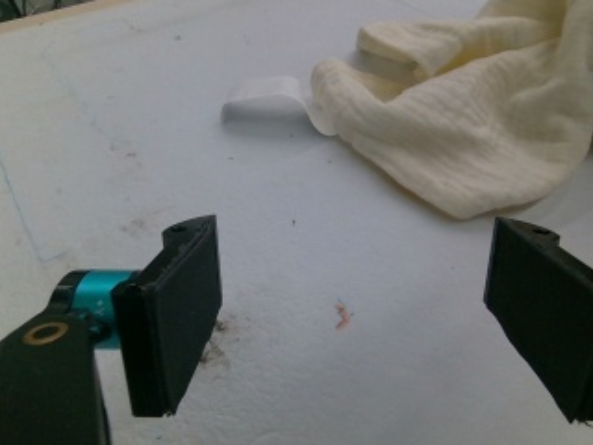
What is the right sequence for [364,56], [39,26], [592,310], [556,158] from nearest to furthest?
[592,310]
[556,158]
[364,56]
[39,26]

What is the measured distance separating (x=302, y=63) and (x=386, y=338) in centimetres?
21.9

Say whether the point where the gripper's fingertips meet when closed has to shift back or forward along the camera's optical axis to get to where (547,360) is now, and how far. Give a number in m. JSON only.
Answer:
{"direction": "back", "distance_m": 0.035}

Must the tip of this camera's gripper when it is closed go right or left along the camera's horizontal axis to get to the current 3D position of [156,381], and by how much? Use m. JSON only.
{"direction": "left", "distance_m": 0.040}

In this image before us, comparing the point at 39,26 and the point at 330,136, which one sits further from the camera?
the point at 39,26

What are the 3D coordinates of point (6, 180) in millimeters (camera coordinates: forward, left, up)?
(216, 152, 22)

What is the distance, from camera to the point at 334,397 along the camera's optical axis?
0.138m

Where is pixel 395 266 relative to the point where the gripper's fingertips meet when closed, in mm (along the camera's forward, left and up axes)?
(63, -28, -13)

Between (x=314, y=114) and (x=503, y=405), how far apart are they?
0.185 m

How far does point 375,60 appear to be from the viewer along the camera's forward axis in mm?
298

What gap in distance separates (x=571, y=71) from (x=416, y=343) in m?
0.163

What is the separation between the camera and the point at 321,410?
135 mm

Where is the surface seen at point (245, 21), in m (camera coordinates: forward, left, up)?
(0.348, 0.044, 0.174)

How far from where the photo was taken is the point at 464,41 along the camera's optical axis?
24.7 cm

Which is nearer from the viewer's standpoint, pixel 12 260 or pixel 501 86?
pixel 12 260

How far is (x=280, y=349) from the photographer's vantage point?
151mm

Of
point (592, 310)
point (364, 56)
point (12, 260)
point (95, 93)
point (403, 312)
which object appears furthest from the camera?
point (364, 56)

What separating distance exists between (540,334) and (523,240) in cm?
2.0

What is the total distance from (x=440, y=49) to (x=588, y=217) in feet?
0.444

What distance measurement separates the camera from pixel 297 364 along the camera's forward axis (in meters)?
0.147

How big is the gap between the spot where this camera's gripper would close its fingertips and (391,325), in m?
0.060

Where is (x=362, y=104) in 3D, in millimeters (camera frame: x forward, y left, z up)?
(217, -36, 64)

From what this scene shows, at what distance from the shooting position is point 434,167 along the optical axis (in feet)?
0.668

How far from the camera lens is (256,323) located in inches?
6.22

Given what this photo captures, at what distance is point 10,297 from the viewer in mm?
168

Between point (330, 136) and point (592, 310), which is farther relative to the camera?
point (330, 136)
